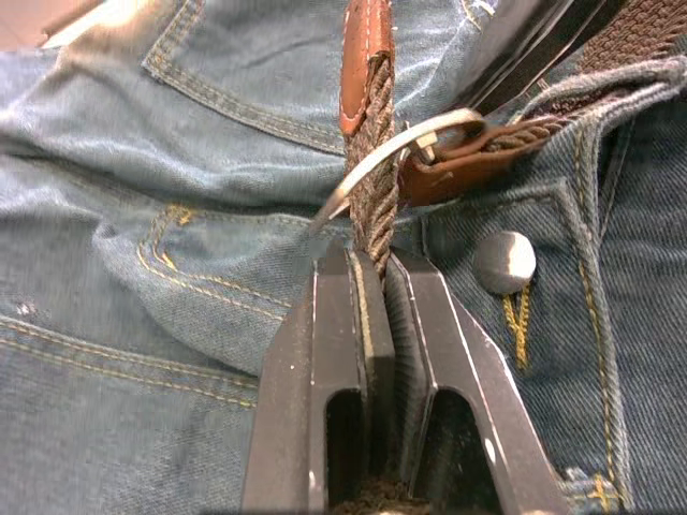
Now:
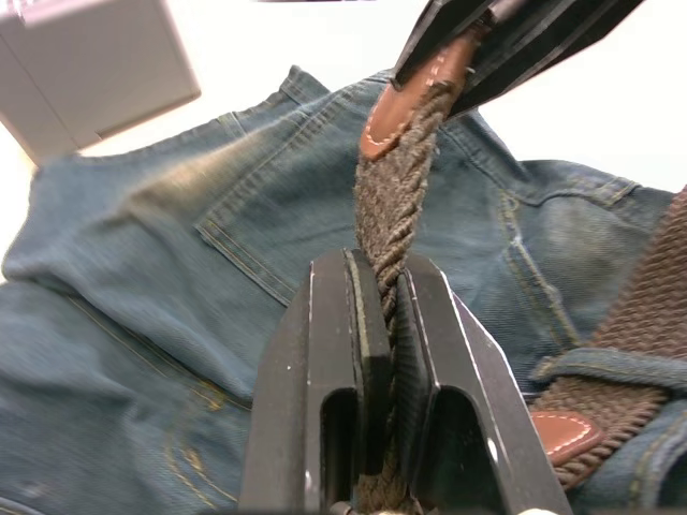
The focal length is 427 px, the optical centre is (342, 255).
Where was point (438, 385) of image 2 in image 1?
on the gripper
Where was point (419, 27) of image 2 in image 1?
out of view
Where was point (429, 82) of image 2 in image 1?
moved
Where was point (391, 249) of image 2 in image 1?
moved
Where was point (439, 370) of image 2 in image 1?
on the gripper
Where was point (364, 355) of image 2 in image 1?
on the gripper
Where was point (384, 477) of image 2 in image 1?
on the gripper
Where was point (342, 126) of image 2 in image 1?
out of view
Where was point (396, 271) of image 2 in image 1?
on the gripper
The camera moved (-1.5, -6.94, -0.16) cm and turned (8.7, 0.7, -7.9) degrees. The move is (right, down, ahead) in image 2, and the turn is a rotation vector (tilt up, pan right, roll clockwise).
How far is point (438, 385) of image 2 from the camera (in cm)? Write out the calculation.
Match in image 1: it moves with the camera, so can't triangulate
Depth ≈ 5.6 cm
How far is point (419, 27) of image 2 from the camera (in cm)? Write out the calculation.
Match in image 1: out of view, so can't triangulate
Depth ≈ 8.6 cm
